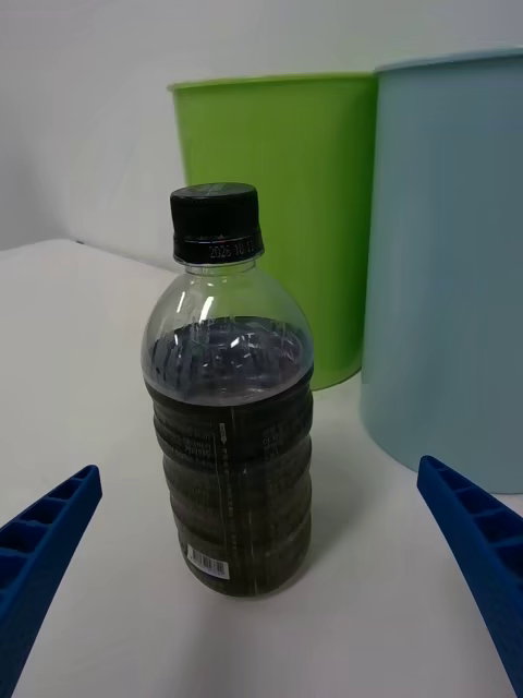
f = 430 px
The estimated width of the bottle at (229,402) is 6.2 cm.
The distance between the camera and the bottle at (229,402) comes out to 14.5 cm.
